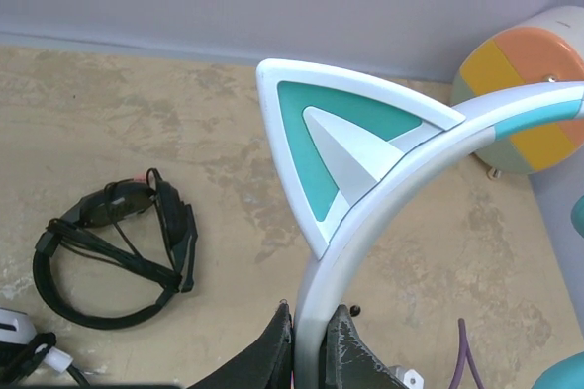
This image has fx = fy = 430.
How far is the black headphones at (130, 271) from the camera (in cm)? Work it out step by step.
True size ≈ 15.6 cm
Endpoints: (80, 200), (158, 311)
Size in the image = √((158 − 80)² + (311 − 200)²) = 136 px
Depth = focal length × true size ÷ size in the image = 430 × 15.6 ÷ 136 = 49.3 cm
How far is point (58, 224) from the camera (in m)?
0.477
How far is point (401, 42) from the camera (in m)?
0.752
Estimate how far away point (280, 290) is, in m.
0.597
